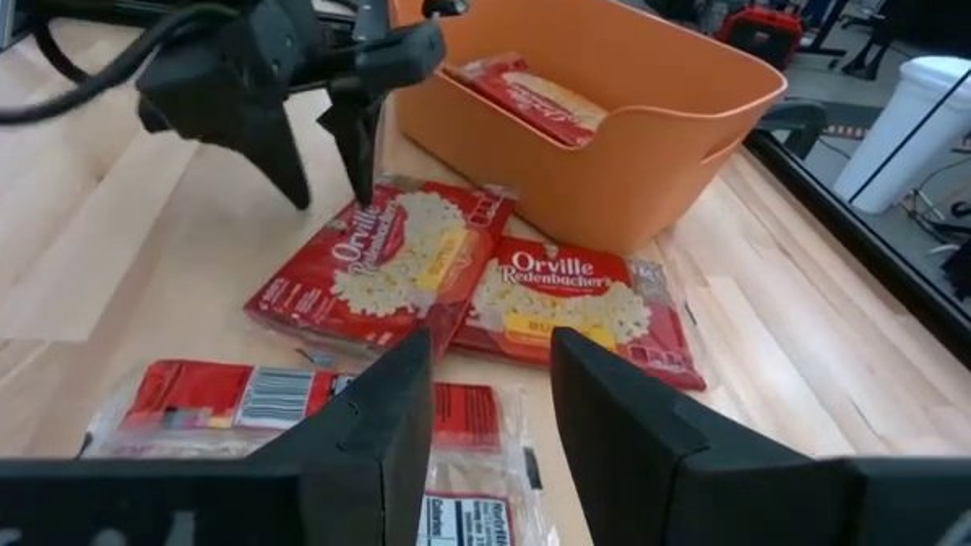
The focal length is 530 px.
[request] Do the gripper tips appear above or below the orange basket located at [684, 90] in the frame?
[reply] below
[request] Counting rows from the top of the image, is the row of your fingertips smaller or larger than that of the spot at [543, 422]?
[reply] smaller
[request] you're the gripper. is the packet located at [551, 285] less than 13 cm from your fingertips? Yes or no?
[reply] no
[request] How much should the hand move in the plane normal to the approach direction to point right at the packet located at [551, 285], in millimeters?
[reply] right: 51 mm; down: 72 mm
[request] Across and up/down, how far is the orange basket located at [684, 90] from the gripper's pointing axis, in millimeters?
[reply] right: 183 mm; up: 33 mm
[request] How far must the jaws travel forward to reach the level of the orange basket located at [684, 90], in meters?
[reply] 0.36 m
